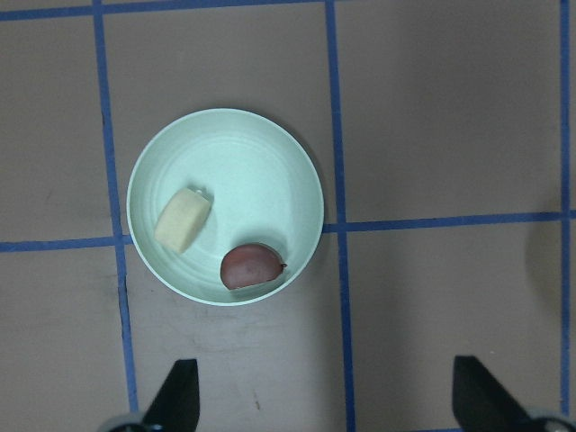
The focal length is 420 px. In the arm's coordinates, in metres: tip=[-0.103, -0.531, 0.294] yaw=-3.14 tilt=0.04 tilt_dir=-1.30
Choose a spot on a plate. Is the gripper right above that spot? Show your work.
Plate: at (232, 155)
Going straight down, the gripper lands at: (305, 254)
Offset right in the image ≈ -0.076 m
Offset up in the image ≈ 0.104 m
Image right, in the arm's axes = (cos(yaw), sin(yaw)) = (cos(-3.14), sin(-3.14)) = (-1.000, -0.002)
Image up, in the arm's axes = (-sin(yaw), cos(yaw)) = (0.002, -1.000)
Move = offset right × image right + offset up × image up = -0.076 × (-1.000, -0.002) + 0.104 × (0.002, -1.000) = (0.076, -0.104) m
Target = tip + move = (-0.103, -0.531) + (0.076, -0.104) = (-0.027, -0.635) m
Length of the move = √(0.076² + (-0.104)²) = 0.129 m
Lined up (within 0.02 m)? 0.129 ≥ 0.02, so no
